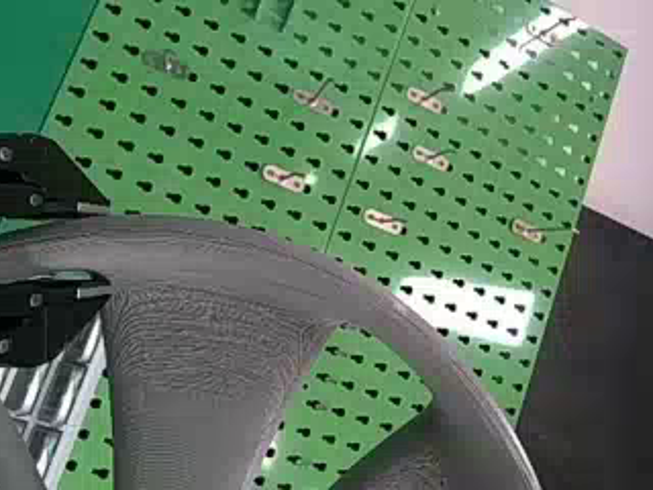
**Question:** What's the distance from my viewpoint to the spot at pixel column 376, row 386, in mm?
**Answer:** 801 mm

**Question:** distance camera the spot at pixel column 643, row 442
Measure in mm.
**Answer:** 1077 mm

**Question:** What is the Euclidean distance between the spot at pixel column 233, row 35 and the spot at pixel column 568, row 174, in mm?
**Answer:** 720 mm

